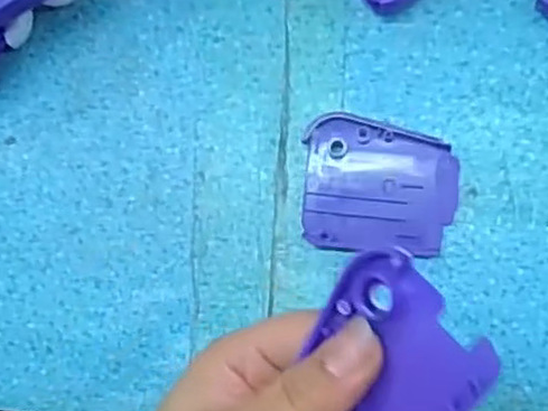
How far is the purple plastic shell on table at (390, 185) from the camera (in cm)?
30.7
